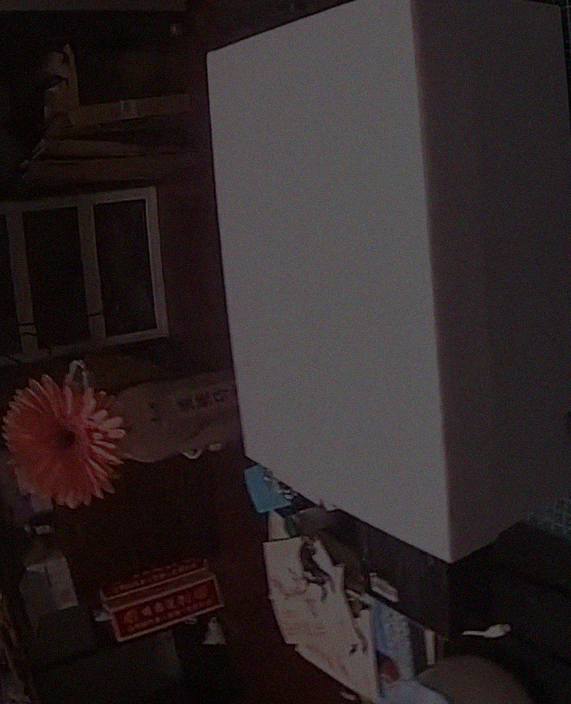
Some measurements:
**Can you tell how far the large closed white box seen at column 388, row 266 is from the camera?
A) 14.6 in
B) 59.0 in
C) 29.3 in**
A) 14.6 in

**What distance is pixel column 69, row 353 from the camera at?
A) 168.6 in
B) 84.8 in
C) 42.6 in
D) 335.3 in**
B) 84.8 in

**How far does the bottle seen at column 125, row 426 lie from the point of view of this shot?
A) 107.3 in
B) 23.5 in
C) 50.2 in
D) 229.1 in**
B) 23.5 in

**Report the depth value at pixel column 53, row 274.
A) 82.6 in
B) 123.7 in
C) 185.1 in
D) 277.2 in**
A) 82.6 in

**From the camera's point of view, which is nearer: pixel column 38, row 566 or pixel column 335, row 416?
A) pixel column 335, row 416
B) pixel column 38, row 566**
A) pixel column 335, row 416

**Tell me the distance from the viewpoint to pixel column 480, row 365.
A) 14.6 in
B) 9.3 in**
A) 14.6 in

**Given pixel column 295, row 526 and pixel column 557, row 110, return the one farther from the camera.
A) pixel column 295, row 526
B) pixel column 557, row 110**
A) pixel column 295, row 526

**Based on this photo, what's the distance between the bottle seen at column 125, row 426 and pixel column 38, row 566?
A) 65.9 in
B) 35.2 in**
A) 65.9 in

